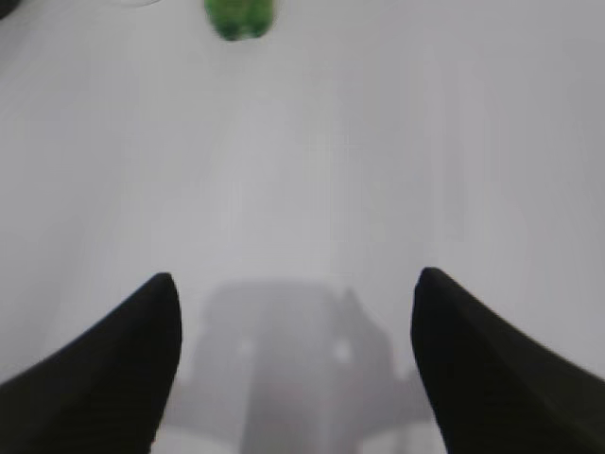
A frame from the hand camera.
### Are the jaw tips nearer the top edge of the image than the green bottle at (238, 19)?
no

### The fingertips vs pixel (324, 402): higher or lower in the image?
higher

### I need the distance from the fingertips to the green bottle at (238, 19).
about 12.0 inches

